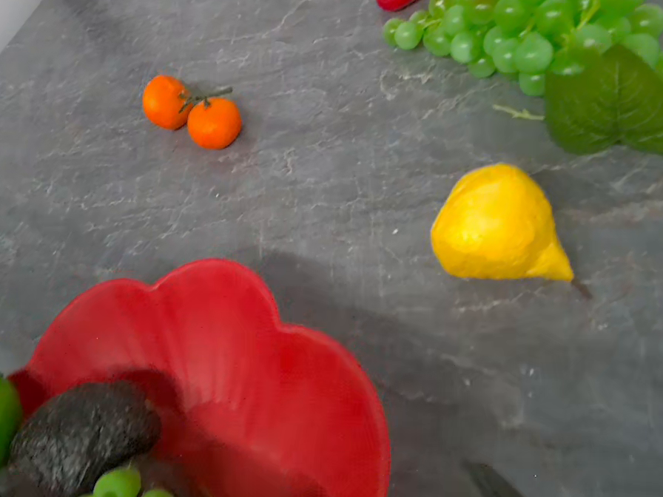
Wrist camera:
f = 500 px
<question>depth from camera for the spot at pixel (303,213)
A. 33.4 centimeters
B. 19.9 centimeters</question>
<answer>A. 33.4 centimeters</answer>
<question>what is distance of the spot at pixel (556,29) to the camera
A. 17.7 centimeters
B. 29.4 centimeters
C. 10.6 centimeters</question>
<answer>B. 29.4 centimeters</answer>
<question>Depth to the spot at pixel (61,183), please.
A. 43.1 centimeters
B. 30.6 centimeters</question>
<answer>A. 43.1 centimeters</answer>
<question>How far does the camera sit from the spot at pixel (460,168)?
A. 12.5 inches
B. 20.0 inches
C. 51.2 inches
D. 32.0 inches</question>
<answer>A. 12.5 inches</answer>
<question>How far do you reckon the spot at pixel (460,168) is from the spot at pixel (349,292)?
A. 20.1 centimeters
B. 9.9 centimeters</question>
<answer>B. 9.9 centimeters</answer>
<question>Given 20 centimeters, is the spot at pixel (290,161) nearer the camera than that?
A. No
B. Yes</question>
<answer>A. No</answer>
